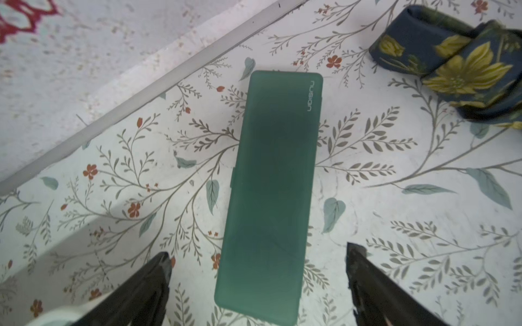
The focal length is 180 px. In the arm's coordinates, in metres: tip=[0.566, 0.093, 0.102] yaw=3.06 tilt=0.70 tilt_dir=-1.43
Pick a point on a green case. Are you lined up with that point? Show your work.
Green case: at (261, 264)
Where the gripper would land if lowered straight down: (272, 240)
Offset right in the picture ≈ -0.010 m
Offset up in the picture ≈ -0.018 m
Picture right, in the arm's axes = (cos(yaw), sin(yaw)) = (cos(3.06), sin(3.06)) = (-0.997, 0.082)
Picture up, in the arm's axes = (-sin(yaw), cos(yaw)) = (-0.082, -0.997)
Move = offset right * picture right + offset up * picture up = -0.010 * (-0.997, 0.082) + (-0.018) * (-0.082, -0.997) = (0.011, 0.017) m
Target = tip + move = (0.566, 0.093) + (0.011, 0.017) = (0.577, 0.110) m
Length of the move = sqrt(0.011^2 + 0.017^2) = 0.02025 m
Lined up (within 0.02 m)? 0.02025 >= 0.02, so no
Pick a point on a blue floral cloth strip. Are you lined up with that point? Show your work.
Blue floral cloth strip: at (465, 60)
Where the gripper would land if lowered straight down: (272, 240)
Offset right in the picture ≈ 0.140 m
Offset up in the picture ≈ 0.124 m
Picture right, in the arm's axes = (cos(yaw), sin(yaw)) = (cos(3.06), sin(3.06)) = (-0.997, 0.082)
Picture up, in the arm's axes = (-sin(yaw), cos(yaw)) = (-0.082, -0.997)
Move = offset right * picture right + offset up * picture up = 0.140 * (-0.997, 0.082) + 0.124 * (-0.082, -0.997) = (-0.150, -0.112) m
Target = tip + move = (0.566, 0.093) + (-0.150, -0.112) = (0.416, -0.019) m
Length of the move = sqrt((-0.150)^2 + (-0.112)^2) = 0.187 m
Lined up (within 0.02 m)? 0.187 >= 0.02, so no
